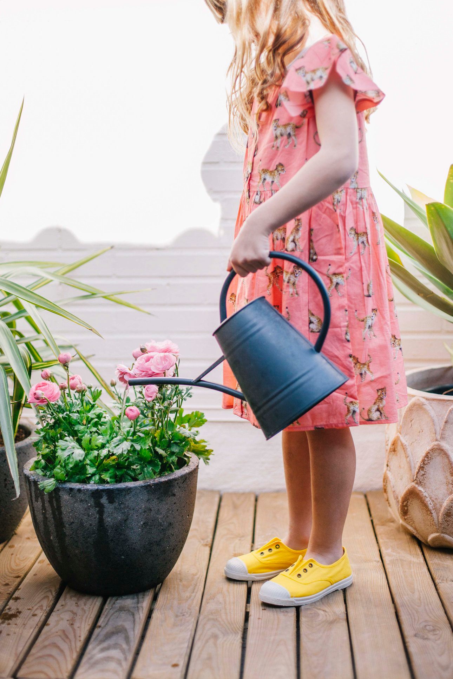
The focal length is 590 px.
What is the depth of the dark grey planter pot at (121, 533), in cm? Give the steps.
Opposite edges: (29, 507), (194, 507)
Physical span ≈ 35.2 cm
Span in the image = 194 - 29 = 165 px
Distance = focal length * physical span / span in the image = 590 * 35.2 / 165 = 125.9 cm
